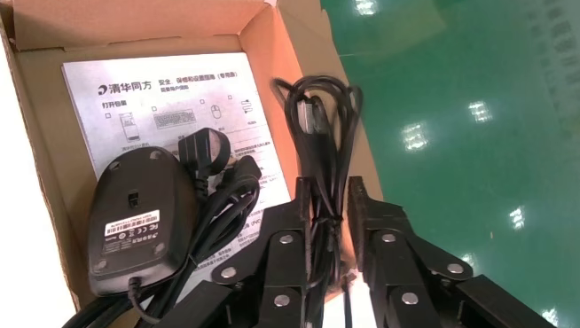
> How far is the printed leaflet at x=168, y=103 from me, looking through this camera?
27.7 centimetres
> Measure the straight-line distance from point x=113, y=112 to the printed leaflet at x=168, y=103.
3.8 centimetres
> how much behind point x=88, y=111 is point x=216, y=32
6.1 centimetres
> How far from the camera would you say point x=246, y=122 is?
31.1 centimetres
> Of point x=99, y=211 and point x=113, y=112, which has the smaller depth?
point x=99, y=211
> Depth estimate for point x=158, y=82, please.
27.5 centimetres
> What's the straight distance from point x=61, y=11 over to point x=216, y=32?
11.5 centimetres
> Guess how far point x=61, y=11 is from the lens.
21.3 centimetres
